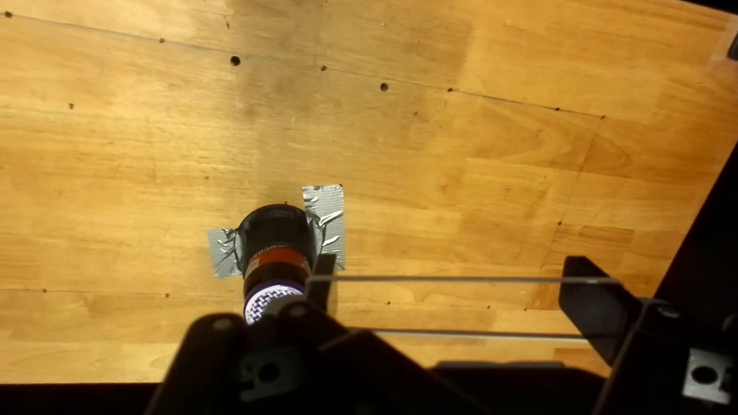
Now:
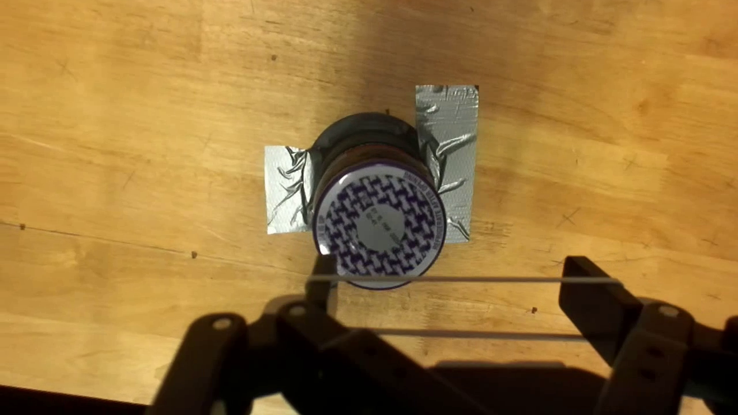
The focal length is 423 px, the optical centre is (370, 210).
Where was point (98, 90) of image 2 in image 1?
[87, 205]
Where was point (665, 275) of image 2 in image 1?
[465, 276]
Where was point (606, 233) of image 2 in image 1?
[429, 257]
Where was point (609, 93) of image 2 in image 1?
[422, 182]
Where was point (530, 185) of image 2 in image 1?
[380, 235]
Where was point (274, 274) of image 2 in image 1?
[222, 300]
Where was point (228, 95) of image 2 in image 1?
[178, 201]
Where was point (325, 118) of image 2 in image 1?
[245, 210]
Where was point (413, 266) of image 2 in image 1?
hidden
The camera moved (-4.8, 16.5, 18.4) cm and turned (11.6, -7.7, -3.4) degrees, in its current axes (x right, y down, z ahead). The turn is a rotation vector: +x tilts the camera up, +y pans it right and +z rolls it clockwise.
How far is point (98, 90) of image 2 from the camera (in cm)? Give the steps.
Same point in image 1: (87, 205)
Lens distortion: small
With the camera's turn undone = (87, 205) rotated by (-11.6, 7.7, 3.4) degrees = (158, 274)
Parallax in y = 274 − 90 = 184 px
Pixels from centre = 274 − 210 = 64 px
Depth = (focal length × move down − pixels from centre × move ahead) / parallax = (423 × 16.5 − 64 × 18.4) / 184 = (6979.5 − 1177.6) / 184 = 5801.9 / 184 = 31.5 cm
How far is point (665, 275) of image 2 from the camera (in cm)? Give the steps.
Same point in image 1: (465, 276)
Lens distortion: small
With the camera's turn undone = (465, 276) rotated by (-11.6, 7.7, 3.4) degrees = (527, 381)
Parallax in x = 527 − 665 = -138 px
Pixels from centre = 527 − 370 = 157 px
Depth = (focal length × move right − pixels from centre × move ahead) / parallax = (423 × (-4.8) − 157 × 18.4) / (-138) = (-2030.4 − 2888.8) / (-138) = -4919.2 / (-138) = 35.6 cm
